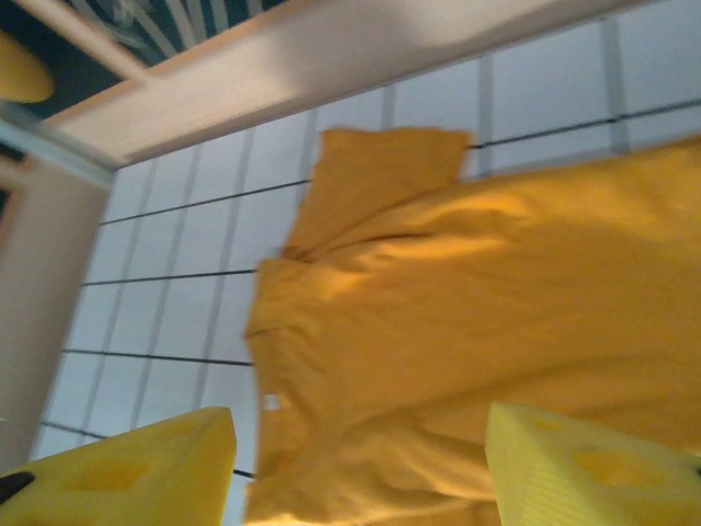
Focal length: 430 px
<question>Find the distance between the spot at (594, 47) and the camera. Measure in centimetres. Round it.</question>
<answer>It's about 35 centimetres away.</answer>
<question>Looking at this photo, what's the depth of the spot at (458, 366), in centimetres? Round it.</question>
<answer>That's 33 centimetres.</answer>
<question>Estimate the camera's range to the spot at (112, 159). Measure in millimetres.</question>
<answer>The spot at (112, 159) sits about 721 millimetres away.</answer>
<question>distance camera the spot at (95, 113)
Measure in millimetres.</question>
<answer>The camera is 605 millimetres from the spot at (95, 113).</answer>
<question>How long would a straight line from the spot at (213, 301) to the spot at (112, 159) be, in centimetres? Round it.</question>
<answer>Roughly 40 centimetres.</answer>
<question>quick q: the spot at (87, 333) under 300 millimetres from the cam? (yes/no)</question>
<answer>no</answer>
